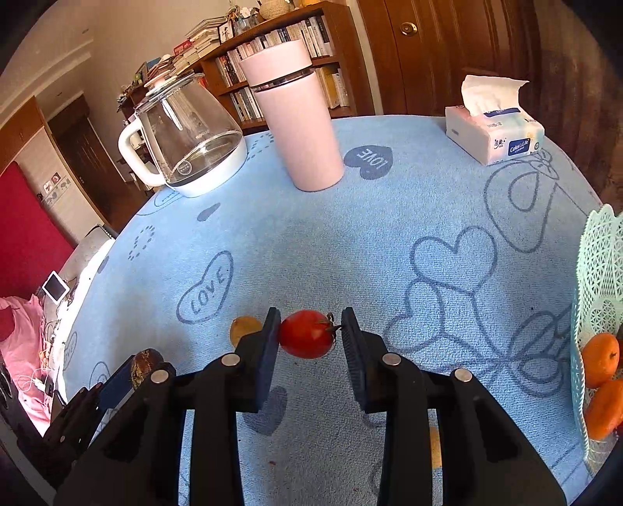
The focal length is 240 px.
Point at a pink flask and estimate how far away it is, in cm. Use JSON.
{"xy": [282, 79], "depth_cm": 16.5}
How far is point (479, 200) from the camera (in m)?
0.181
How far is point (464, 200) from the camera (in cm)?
18.7
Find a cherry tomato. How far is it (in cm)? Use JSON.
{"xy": [308, 332], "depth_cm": 11.4}
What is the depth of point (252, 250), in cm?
22.6
